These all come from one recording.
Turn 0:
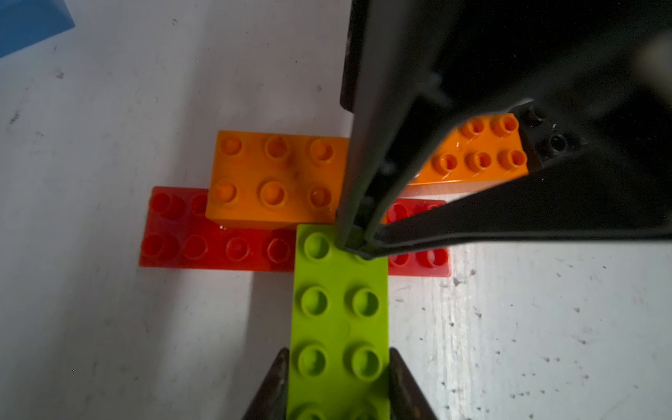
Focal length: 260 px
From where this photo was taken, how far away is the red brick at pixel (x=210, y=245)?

10.5 centimetres

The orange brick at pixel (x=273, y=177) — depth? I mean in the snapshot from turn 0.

9.3 centimetres

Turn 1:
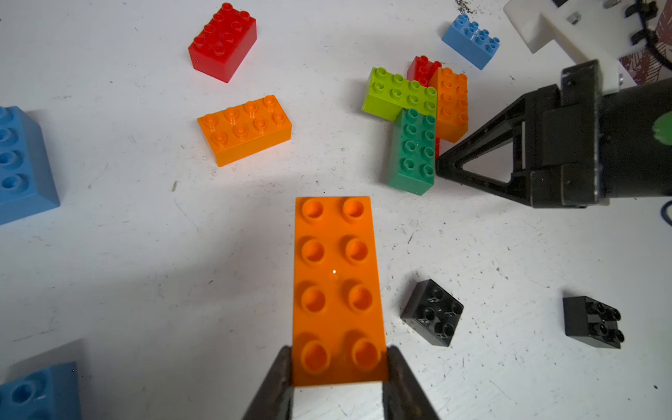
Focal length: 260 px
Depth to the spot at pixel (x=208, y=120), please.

19.4 centimetres

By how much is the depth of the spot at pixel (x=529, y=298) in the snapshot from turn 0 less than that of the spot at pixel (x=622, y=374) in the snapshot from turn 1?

9.7 centimetres

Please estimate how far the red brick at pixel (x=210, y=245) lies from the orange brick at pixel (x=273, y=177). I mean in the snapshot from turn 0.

3.9 centimetres

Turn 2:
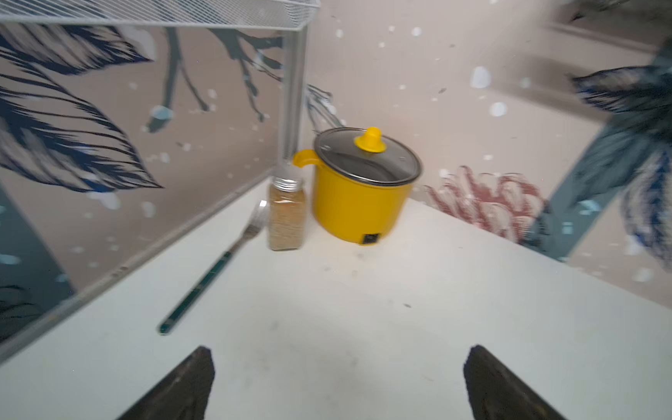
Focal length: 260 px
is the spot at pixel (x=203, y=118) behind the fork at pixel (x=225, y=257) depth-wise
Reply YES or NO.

YES

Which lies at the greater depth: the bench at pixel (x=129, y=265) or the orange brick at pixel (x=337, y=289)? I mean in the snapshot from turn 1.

The bench

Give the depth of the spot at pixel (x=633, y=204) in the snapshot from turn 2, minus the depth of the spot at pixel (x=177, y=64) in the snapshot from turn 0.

29.7 centimetres

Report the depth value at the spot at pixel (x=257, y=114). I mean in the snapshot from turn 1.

20.6 centimetres

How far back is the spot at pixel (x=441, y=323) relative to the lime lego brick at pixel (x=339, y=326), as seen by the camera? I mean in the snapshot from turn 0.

4.1 centimetres

